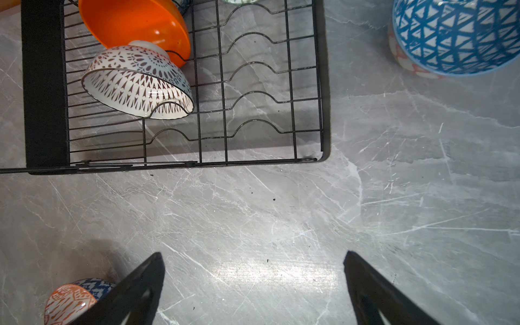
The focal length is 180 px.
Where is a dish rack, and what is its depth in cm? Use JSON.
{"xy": [255, 69], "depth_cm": 25.9}
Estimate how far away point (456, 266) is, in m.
0.21
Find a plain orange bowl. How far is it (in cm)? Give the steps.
Position in the image: (120, 22)
Edges: (89, 29), (187, 29)
Span in pixels = 187 - 89 = 98 px
Actual span ~ 11.3 cm
Distance from the camera = focal length * actual span / span in pixels = 180 * 11.3 / 98 = 20.8 cm
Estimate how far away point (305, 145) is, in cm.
24.5
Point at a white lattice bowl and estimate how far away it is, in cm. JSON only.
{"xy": [132, 78], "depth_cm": 24.5}
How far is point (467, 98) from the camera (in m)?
0.21
